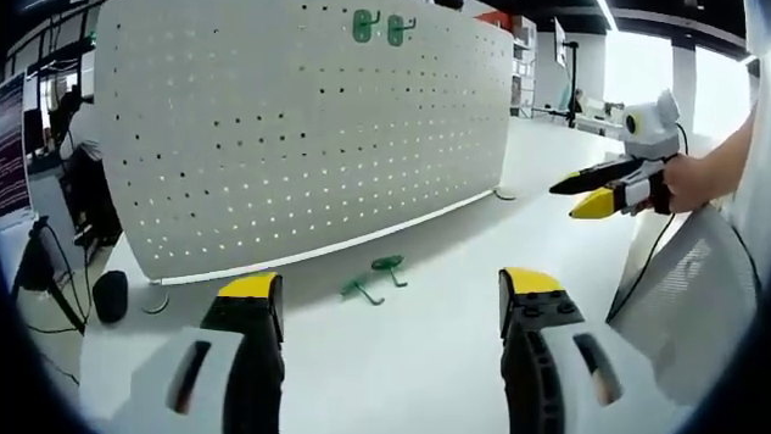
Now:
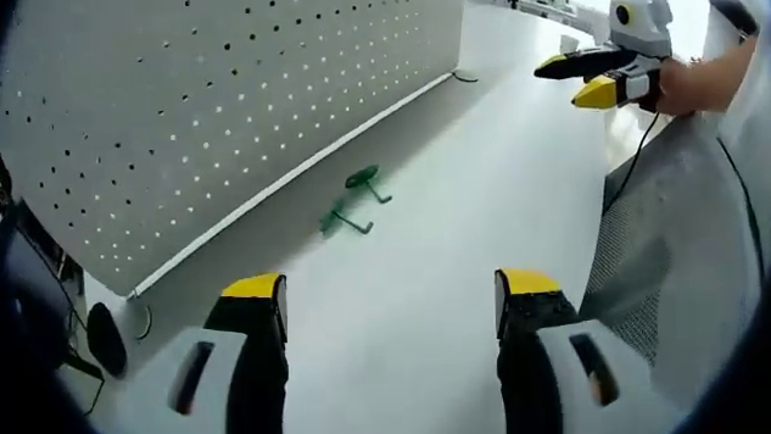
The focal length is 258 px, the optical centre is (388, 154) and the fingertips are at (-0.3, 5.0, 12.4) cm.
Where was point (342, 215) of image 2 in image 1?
[361, 287]
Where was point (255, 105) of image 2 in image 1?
[314, 184]
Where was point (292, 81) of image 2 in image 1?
[348, 174]
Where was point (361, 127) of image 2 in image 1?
[398, 226]
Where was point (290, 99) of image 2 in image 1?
[343, 188]
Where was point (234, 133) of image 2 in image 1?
[293, 200]
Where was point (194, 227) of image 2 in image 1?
[235, 258]
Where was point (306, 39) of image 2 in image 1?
[364, 143]
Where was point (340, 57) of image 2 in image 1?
[389, 164]
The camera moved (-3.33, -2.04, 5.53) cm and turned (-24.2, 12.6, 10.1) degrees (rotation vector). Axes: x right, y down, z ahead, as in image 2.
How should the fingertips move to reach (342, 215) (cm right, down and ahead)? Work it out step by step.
Same point in image 1: (361, 287)
Lens distortion: too large to triangulate
Depth by eye: about 25.6 cm
Right of the camera: about -4.7 cm
Down from the camera: about 6.2 cm
Offset = (right, down, depth) - fingertips = (-4.7, 6.2, 25.6) - (-0.3, 5.0, 12.4) = (-4.4, 1.2, 13.2) cm
Between the fingers? no
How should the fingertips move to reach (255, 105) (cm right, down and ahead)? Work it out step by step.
Same point in image 1: (314, 184)
Lens distortion: too large to triangulate
Depth by eye: about 22.8 cm
Right of the camera: about -13.2 cm
Down from the camera: about -4.9 cm
Offset = (right, down, depth) - fingertips = (-13.2, -4.9, 22.8) - (-0.3, 5.0, 12.4) = (-12.9, -9.9, 10.4) cm
Between the fingers? no
